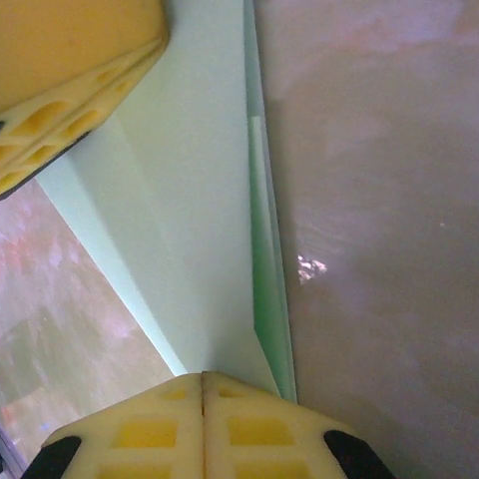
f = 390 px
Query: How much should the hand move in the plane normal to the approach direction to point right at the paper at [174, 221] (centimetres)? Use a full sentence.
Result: The in-plane displacement from the gripper axis to the paper at [174, 221] amounts to 0.7 cm to the left and 3.8 cm up.
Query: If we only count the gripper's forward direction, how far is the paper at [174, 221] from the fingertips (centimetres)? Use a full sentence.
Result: Only counting the approach direction, the paper at [174, 221] is forward of the fingertip plane by 1.5 cm.
